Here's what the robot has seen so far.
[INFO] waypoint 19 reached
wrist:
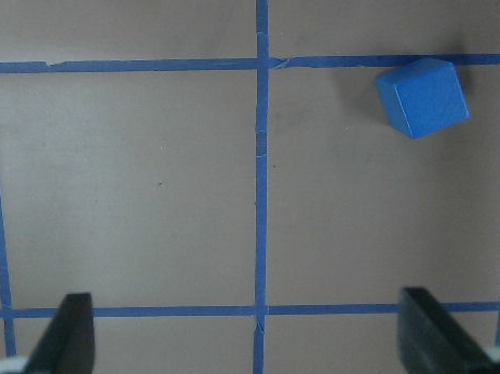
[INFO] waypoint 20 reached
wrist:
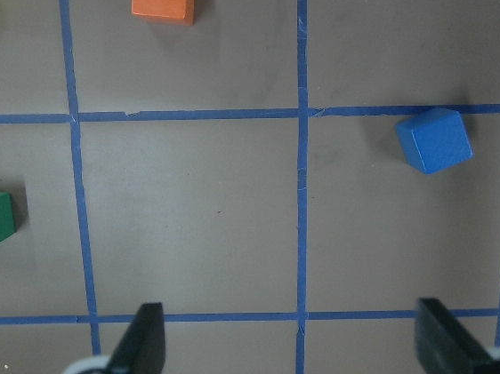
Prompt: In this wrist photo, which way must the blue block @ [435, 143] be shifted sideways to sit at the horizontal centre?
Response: left

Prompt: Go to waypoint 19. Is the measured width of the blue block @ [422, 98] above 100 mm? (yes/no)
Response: no

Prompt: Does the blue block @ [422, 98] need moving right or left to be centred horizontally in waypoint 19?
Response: left

